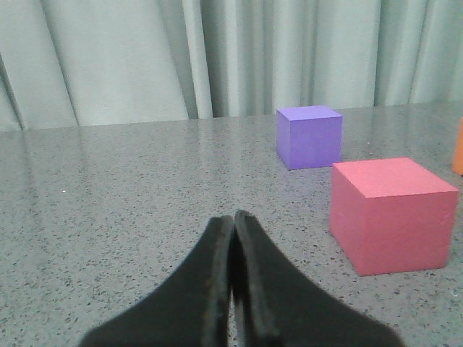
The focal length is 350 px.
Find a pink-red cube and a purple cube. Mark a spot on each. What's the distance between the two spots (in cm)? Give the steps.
Pink-red cube: at (393, 215), depth ≈ 22.3 cm
Purple cube: at (309, 130), depth ≈ 39.6 cm
Gap across the image ≈ 6.8 cm
Depth gap = 39.6 - 22.3 = 17.3 cm
Total distance = sqrt(gap across the image^2 + depth gap^2) = sqrt(6.8^2 + 17.3^2) = 18.6 cm
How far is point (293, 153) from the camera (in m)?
0.403
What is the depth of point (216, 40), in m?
0.639
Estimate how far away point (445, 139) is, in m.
0.487
